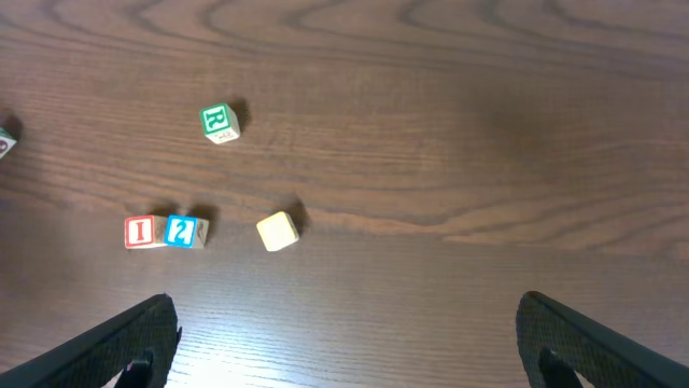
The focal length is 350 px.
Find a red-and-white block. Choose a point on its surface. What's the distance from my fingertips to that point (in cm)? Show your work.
Where the fingertips would meet: pixel (340, 320), depth ≈ 9.5 cm
Red-and-white block: pixel (144, 226), depth ≈ 34.9 cm
Forward = object depth - fingertip depth = 34.9 - 9.5 = 25.4 cm
Right of the fingertips ≈ -19.7 cm
Down from the fingertips ≈ 0.0 cm
Straight-line distance = √(forward² + right² + down²) = √(25.4² + (-19.7)² + 0.0²) = 32.1 cm
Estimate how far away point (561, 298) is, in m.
0.35
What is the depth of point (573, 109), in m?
0.38
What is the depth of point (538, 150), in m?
0.37
